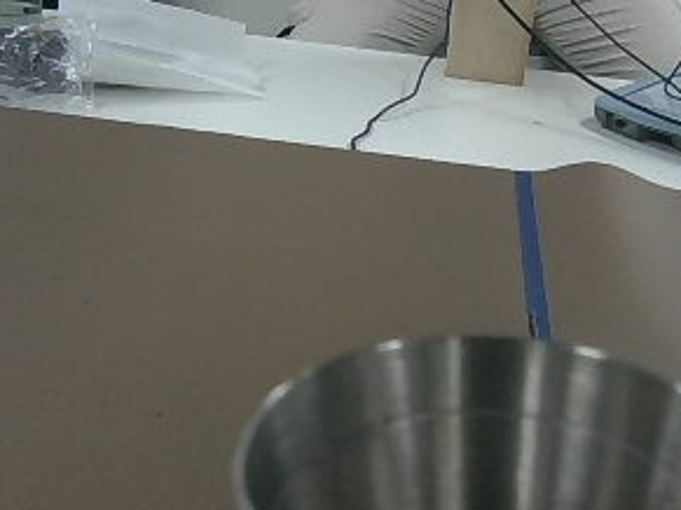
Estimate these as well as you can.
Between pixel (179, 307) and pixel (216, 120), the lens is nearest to pixel (179, 307).
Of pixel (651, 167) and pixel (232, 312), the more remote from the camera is pixel (651, 167).
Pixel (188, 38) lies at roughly 1153 mm from the camera.
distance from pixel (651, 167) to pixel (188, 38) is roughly 498 mm
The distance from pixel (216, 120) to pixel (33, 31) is 187 mm.
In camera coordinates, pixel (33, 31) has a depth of 965 mm.
